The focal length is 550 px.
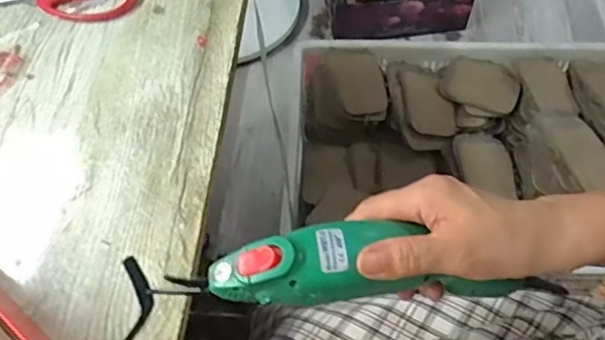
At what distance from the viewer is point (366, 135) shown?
946mm

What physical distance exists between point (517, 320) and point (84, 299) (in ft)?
1.059

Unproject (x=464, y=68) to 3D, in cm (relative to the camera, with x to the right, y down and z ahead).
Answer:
(29.0, -18.1, 94.7)

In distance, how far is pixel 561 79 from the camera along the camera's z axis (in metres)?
0.934

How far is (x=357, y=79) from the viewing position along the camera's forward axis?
915mm

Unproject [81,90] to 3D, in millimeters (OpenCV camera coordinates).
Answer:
(-203, -75, 526)

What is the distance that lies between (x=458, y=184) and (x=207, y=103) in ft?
0.879

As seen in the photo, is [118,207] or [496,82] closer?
[118,207]

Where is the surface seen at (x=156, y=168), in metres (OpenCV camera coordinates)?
(-0.121, -0.003, 0.480)

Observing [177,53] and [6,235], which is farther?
[177,53]

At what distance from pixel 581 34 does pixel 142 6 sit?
1.049 m

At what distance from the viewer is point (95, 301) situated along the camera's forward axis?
429 mm

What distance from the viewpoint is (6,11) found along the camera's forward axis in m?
0.583

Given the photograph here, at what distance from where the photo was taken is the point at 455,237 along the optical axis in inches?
12.09

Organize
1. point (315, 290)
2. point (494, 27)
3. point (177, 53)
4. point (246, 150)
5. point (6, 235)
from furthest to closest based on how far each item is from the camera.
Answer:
point (494, 27), point (246, 150), point (177, 53), point (6, 235), point (315, 290)

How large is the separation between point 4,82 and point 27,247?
181mm

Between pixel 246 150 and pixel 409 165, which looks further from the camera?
pixel 246 150

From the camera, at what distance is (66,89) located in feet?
1.732

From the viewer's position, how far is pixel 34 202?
0.474 m

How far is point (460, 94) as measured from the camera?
0.911 m

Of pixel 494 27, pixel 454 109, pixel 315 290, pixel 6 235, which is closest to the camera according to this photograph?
pixel 315 290

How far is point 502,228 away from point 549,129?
0.604 m

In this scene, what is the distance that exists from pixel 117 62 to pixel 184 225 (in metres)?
0.191
